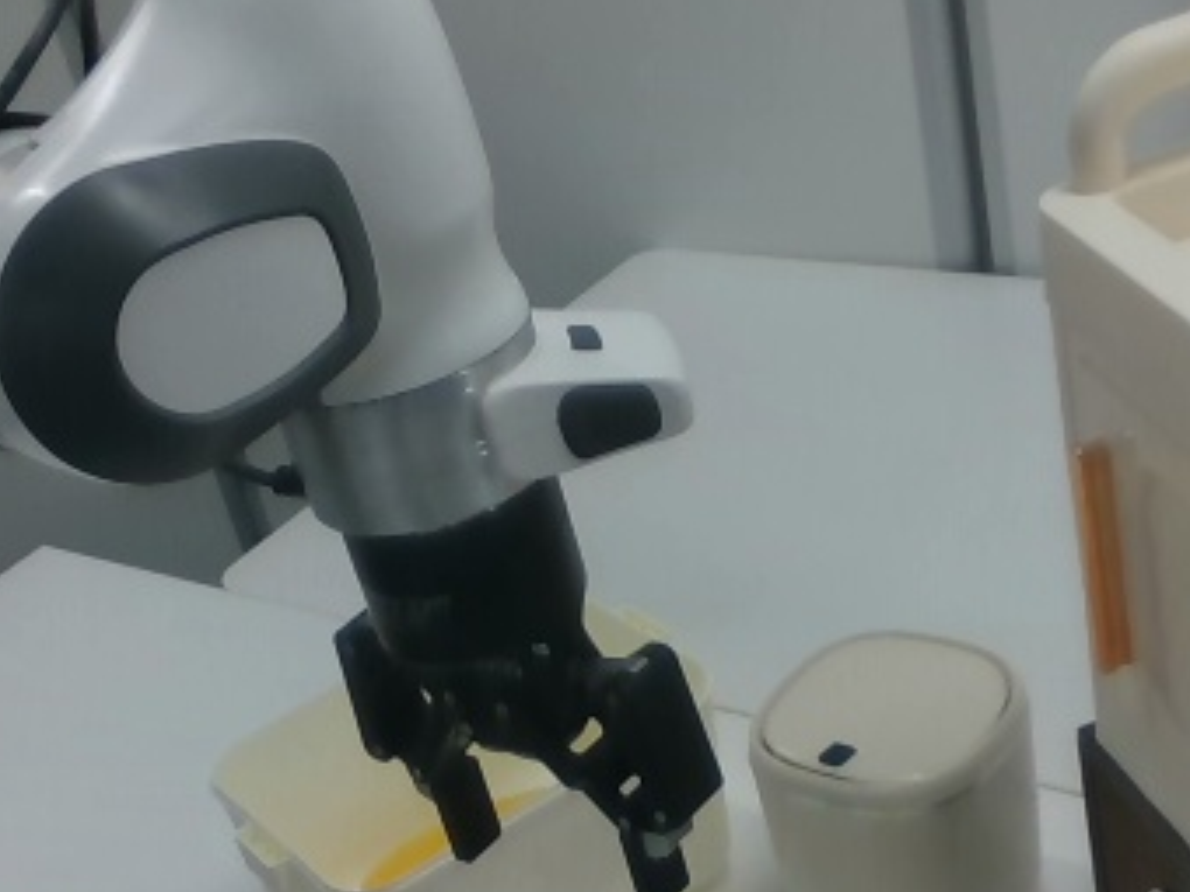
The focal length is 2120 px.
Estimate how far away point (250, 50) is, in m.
0.58
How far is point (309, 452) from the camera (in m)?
0.66
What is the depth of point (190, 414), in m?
0.58
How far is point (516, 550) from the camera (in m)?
0.68
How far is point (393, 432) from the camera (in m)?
0.65
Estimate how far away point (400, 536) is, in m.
0.70
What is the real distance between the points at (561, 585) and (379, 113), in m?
0.17
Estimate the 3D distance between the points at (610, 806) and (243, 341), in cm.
22.6
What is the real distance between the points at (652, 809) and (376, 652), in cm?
12.7
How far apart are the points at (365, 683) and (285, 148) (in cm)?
24.2
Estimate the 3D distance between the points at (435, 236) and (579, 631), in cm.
15.0
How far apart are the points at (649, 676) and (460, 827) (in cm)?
13.9
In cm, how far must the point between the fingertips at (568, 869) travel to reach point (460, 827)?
4.6
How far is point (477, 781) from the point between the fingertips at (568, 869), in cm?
5.0
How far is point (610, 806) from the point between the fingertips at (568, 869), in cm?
6.8
